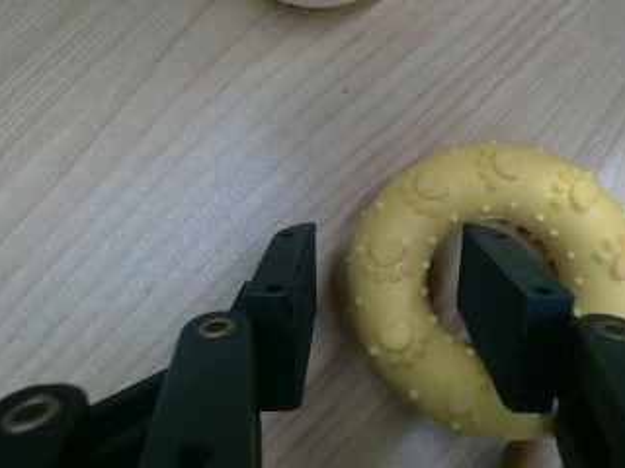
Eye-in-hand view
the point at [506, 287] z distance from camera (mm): 70
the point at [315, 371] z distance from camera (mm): 114
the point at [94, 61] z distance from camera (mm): 136
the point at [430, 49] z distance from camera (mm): 124
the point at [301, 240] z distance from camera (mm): 90
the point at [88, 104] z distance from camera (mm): 134
